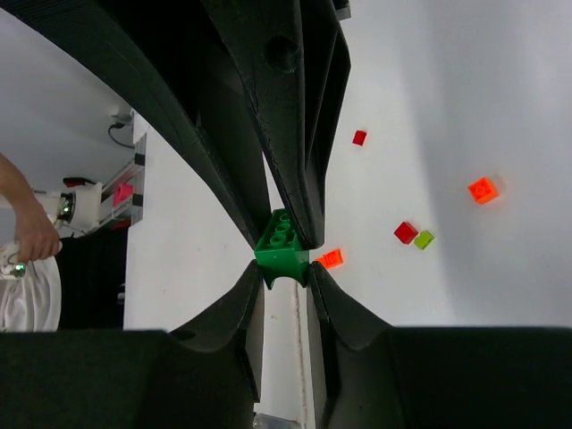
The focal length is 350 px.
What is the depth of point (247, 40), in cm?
8.1
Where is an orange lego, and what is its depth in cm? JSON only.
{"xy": [483, 191], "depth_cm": 28.7}
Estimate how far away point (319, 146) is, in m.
0.14
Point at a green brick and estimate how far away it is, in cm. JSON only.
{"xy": [281, 255], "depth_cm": 12.9}
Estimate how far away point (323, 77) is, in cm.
11.7
